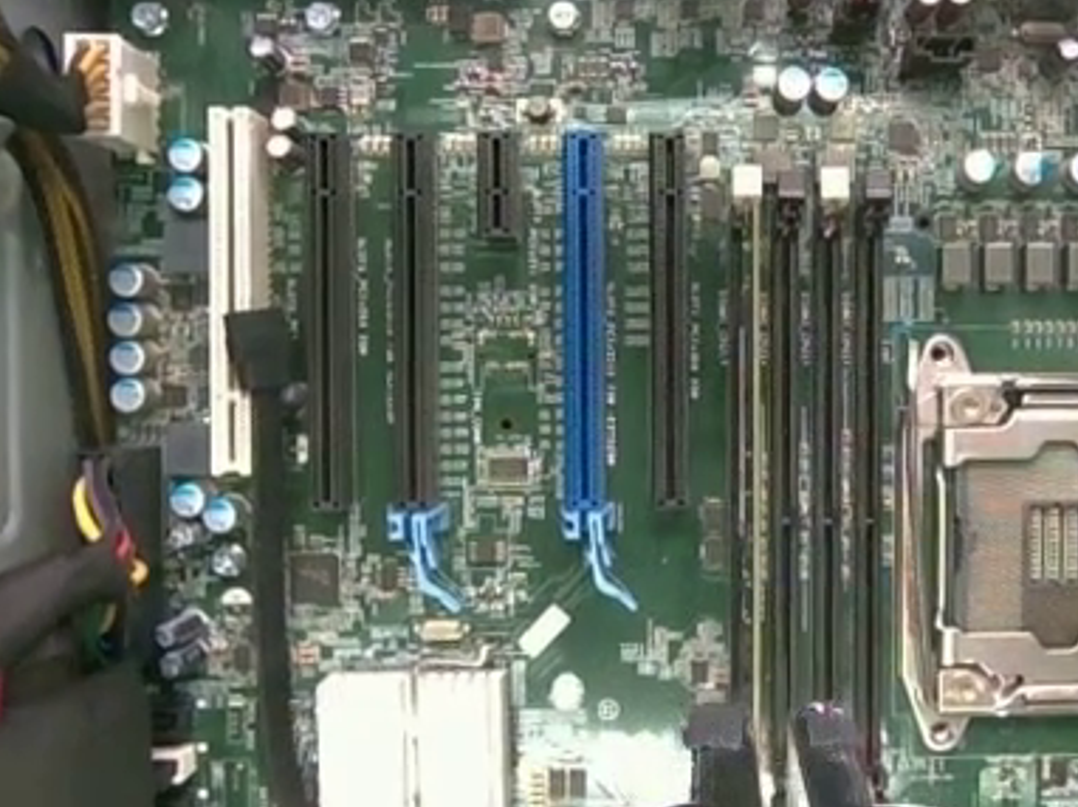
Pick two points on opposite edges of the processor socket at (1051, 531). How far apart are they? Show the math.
Real span ~ 8.2 cm
Opposite edges: (1048, 377), (1055, 712)
Span in pixels = sqrt((1055 - 1048)**2 + (712 - 377)**2) = 335 px
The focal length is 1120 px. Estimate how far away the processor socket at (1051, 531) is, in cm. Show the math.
Distance = focal length * real span / span in pixels = 1120 * 8.2 / 335 = 27.4 cm
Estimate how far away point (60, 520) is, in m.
0.259
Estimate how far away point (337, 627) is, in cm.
27.2
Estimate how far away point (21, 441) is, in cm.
24.4
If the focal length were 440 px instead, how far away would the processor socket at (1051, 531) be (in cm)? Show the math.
Distance = focal length * real span / span in pixels = 440 * 8.2 / 335 = 10.8 cm
